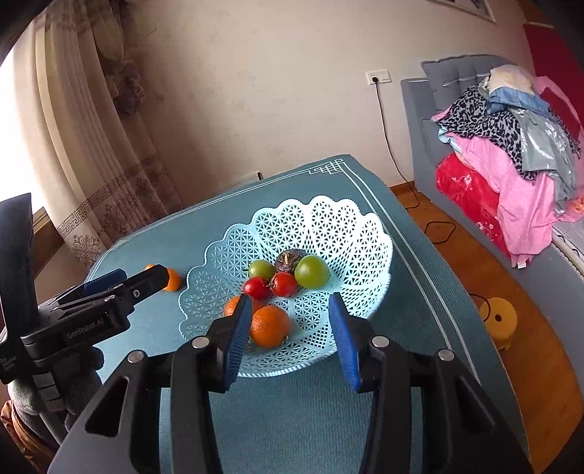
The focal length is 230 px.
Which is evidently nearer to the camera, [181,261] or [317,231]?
[317,231]

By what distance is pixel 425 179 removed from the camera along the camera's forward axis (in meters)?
1.40

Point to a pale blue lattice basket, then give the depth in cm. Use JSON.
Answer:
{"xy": [348, 227], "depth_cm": 24.2}

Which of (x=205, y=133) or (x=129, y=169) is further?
(x=205, y=133)

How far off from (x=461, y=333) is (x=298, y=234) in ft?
0.71

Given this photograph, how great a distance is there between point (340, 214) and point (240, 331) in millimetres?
188

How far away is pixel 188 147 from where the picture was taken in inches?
50.54

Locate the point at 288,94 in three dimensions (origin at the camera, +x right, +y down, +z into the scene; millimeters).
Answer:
(-19, -876, 1190)

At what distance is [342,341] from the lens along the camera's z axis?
86mm

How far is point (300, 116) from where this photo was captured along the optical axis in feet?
4.18

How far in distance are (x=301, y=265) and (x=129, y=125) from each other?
4.714ft

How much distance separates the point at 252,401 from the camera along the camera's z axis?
158 mm

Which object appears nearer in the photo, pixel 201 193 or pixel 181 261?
pixel 181 261

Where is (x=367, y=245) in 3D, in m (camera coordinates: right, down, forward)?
(0.074, 0.008, 0.212)

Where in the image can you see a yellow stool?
(498, 319)

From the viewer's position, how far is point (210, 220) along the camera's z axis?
1.516 feet

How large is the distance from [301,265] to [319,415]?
13.9 cm

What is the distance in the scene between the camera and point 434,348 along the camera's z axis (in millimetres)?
145

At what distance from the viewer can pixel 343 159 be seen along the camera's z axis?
509 mm
